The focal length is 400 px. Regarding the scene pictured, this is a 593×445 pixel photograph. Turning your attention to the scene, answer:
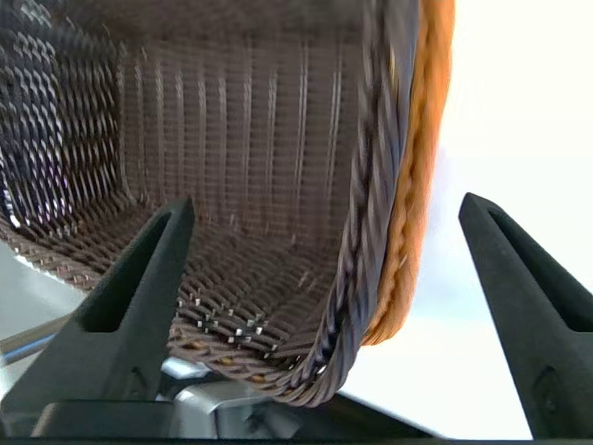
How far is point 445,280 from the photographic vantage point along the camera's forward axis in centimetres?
27.5

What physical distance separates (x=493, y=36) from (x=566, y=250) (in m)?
0.131

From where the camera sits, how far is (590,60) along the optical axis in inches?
8.31

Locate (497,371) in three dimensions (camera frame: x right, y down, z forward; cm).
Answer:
(13.5, 10.0, 26.8)

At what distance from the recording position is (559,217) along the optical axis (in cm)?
23.3

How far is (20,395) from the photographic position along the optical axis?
65 millimetres

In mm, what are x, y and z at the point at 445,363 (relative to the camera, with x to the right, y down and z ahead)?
(107, 101, 288)

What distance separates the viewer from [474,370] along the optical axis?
27.6 cm

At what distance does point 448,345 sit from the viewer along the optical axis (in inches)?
11.16

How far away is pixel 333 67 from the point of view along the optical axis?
28.0 centimetres

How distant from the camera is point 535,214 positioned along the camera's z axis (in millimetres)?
238

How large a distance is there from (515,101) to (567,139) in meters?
0.035

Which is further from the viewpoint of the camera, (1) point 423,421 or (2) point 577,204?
(1) point 423,421

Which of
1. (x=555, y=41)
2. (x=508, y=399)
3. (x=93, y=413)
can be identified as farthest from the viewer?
(x=508, y=399)

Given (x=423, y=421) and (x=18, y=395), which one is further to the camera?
(x=423, y=421)

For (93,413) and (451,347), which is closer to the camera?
(93,413)

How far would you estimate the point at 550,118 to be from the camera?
0.739 ft

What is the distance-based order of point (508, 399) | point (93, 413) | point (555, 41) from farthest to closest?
point (508, 399), point (555, 41), point (93, 413)

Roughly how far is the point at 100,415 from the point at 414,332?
0.878ft

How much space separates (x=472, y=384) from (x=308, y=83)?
24.3cm

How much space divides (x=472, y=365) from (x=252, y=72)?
0.270 meters

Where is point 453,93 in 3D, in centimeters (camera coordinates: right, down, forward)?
(9.7, -8.0, 24.8)

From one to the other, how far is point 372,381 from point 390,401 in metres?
0.020
